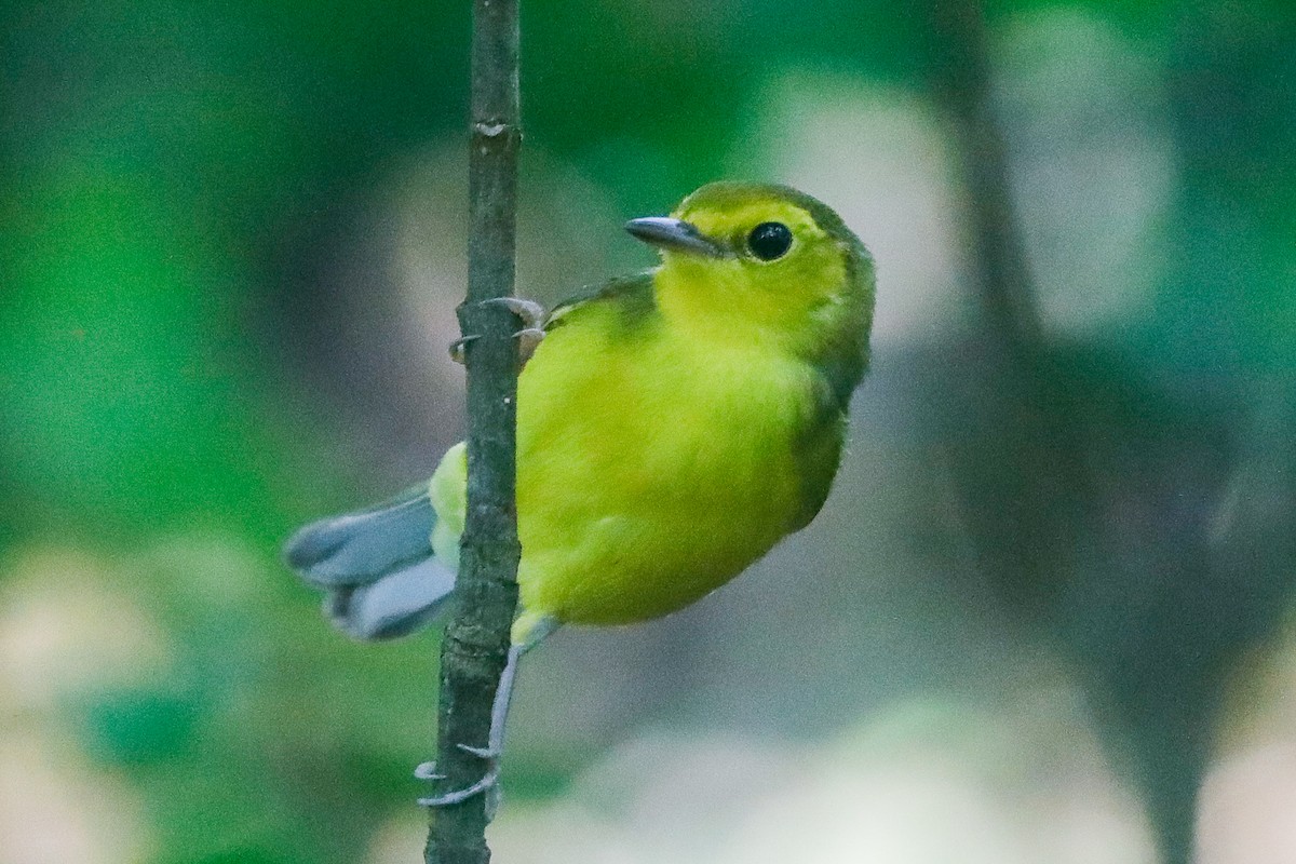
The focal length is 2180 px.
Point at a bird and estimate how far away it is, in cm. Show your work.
Position in the image: (643, 430)
Opposite edges: (358, 637), (866, 248)
Size in pixels = sqrt((866 - 358)^2 + (637 - 248)^2) = 640 px
True size: about 8.6 cm
Distance = focal length * true size / size in pixels = 2180 * 8.6 / 640 = 29.3 cm
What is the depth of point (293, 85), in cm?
32.8
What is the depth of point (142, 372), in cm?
32.3
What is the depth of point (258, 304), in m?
0.338
